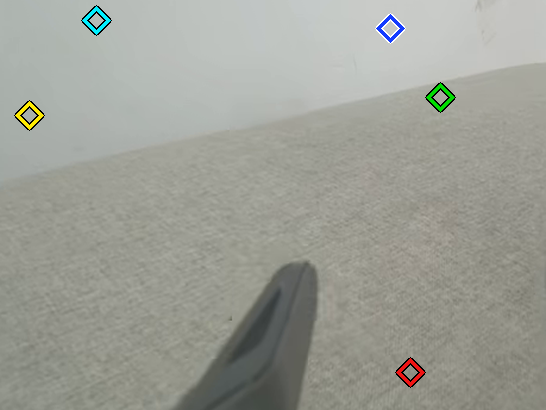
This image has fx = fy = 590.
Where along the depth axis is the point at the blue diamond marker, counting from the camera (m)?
0.645

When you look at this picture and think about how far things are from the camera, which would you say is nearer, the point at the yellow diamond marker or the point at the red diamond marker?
point at the red diamond marker

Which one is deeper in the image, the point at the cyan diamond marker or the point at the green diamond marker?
point at the cyan diamond marker

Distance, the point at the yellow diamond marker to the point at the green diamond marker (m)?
0.308

